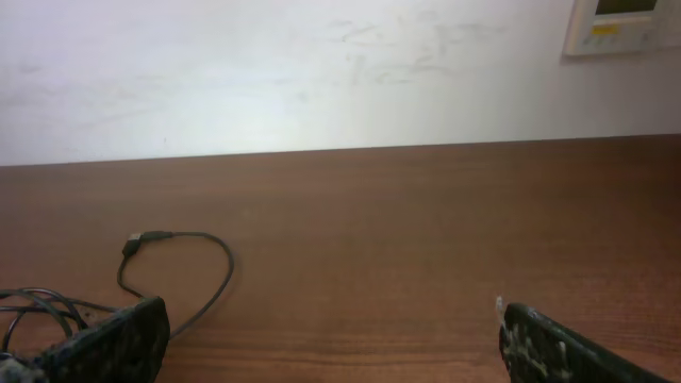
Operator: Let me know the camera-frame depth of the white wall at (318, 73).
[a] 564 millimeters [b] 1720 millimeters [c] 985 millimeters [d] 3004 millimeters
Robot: [a]
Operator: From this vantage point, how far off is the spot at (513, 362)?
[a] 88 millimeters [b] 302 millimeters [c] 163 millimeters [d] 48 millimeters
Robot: [a]
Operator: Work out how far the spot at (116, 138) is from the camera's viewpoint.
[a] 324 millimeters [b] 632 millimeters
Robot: [b]
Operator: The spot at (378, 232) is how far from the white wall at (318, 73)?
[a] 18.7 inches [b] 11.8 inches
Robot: [b]
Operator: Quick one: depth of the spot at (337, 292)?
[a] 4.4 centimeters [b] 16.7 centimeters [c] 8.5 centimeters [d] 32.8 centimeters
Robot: [d]
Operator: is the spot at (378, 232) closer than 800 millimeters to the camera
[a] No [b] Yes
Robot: [b]
